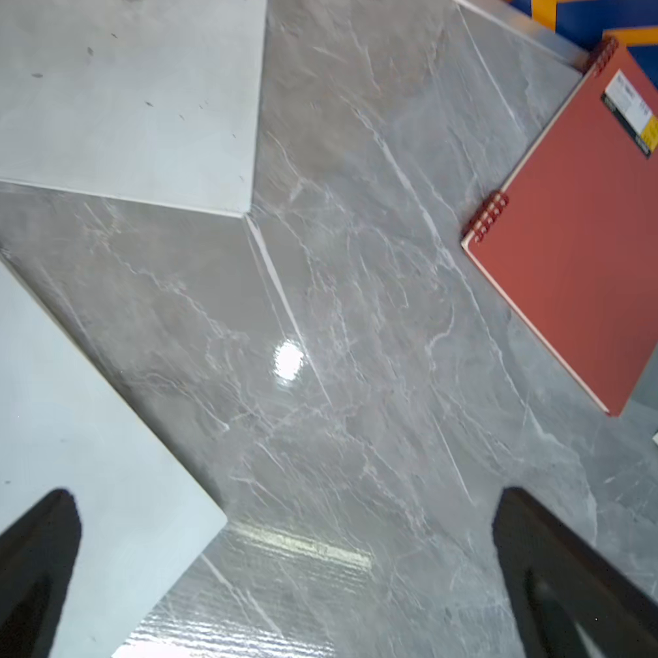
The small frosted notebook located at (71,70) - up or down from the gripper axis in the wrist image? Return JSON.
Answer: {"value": "up"}
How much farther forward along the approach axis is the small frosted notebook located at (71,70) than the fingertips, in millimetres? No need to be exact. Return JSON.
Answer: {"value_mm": 234}
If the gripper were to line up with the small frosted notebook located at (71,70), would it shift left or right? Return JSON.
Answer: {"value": "left"}
